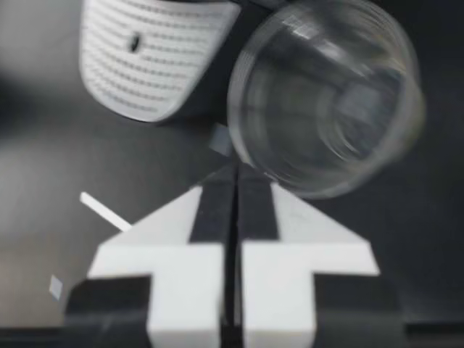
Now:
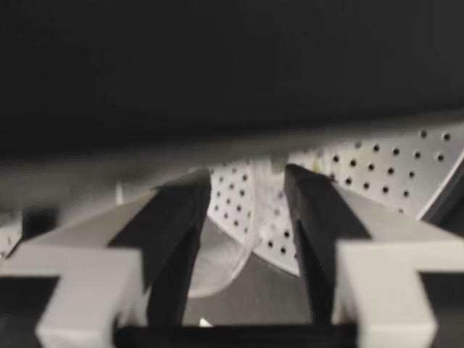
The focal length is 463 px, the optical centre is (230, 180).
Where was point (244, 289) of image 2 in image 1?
[110, 159]
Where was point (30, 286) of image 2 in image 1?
on the gripper
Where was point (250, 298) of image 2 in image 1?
[113, 165]
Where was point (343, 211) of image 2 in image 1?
on the gripper
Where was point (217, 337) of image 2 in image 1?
on the gripper
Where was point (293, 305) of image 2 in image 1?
[139, 162]
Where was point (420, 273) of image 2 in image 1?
on the gripper
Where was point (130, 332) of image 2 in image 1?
on the gripper
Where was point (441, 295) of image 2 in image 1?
on the gripper
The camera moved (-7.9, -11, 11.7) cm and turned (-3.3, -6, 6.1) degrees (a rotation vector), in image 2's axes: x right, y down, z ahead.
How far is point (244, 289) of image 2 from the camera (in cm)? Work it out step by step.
Match in image 1: (110, 159)
Lens distortion: small
Corrected for the turn = (110, 159) rotated by (3.3, 6, -6.1) degrees = (157, 143)
Disparity in y = 143 - 289 = -146 px
Pixels from centre = 143 - 180 = -37 px
Depth = (focal length · move down - pixels from centre · move ahead) / disparity = (463 · (-11) - (-37) · 11.7) / (-146) = (-5093 - (-432.9)) / (-146) = -4660.1 / (-146) = 31.9 cm
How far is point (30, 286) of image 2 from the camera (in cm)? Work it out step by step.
Match in image 1: it moves with the camera, so can't triangulate
Depth by eye ≈ 5.8 cm
